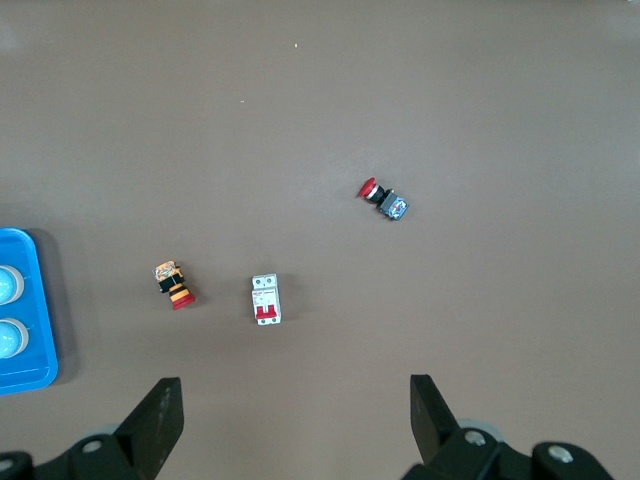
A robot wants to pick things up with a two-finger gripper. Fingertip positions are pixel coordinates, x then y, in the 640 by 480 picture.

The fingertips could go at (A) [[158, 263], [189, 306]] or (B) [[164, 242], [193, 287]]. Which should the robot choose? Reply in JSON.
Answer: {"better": "A", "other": "finger_hits_object"}

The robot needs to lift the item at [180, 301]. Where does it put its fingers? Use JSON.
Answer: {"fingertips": [[162, 261], [194, 303]]}

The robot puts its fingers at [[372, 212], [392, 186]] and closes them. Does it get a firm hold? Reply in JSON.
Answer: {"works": true}

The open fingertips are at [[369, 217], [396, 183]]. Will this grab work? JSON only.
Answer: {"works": true}

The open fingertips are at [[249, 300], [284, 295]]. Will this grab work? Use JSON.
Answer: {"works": true}

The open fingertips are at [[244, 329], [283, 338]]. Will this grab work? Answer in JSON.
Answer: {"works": false, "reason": "misses"}

